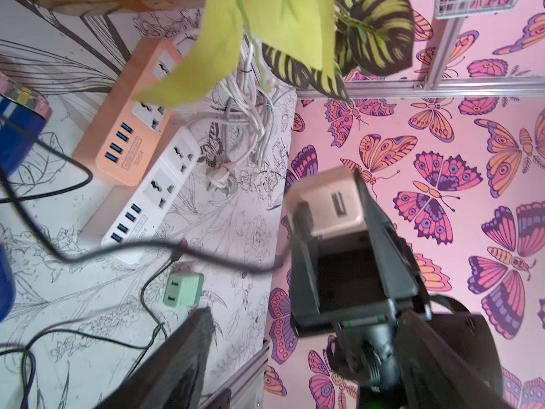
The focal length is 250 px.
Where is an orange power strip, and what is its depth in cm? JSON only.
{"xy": [116, 146], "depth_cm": 23.7}
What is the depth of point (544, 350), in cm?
54.5
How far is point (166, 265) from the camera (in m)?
0.334
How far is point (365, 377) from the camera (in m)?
0.202
